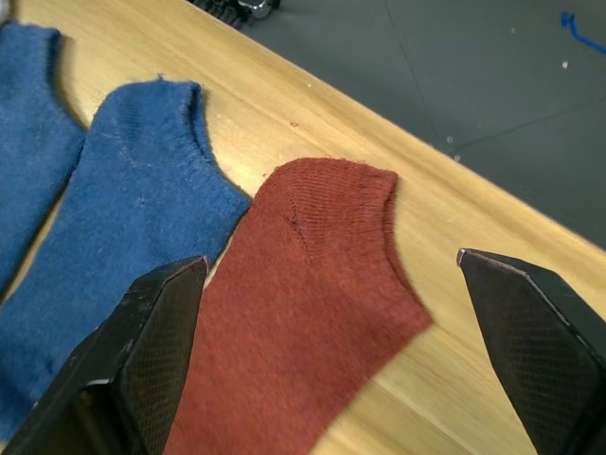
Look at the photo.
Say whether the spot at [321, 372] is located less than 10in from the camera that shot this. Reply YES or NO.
YES

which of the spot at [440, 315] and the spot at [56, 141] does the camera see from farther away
the spot at [56, 141]

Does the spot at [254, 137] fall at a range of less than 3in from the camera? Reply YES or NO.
NO

